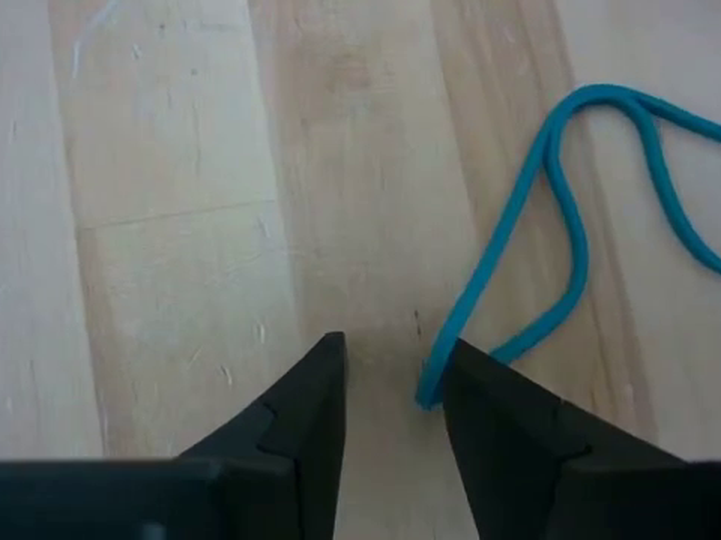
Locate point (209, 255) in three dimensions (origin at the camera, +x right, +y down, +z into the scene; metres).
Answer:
(-0.032, -0.003, 0.102)

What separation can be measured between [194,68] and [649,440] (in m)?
0.129

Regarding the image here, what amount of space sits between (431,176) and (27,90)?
0.288ft

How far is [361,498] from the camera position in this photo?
0.101 meters

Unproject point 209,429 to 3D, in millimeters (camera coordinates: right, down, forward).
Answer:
(-31, 33, 99)

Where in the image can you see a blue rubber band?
(661, 177)

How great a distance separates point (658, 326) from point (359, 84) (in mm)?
86

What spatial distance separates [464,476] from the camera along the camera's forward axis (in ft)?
0.297

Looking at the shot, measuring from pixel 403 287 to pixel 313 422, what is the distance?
45mm

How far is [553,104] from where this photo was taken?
111 mm

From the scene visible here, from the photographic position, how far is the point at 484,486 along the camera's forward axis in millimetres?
81

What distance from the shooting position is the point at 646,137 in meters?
0.112

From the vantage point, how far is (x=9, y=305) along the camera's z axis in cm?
9.7

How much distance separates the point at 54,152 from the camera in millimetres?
100

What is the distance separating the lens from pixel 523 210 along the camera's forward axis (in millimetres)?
109
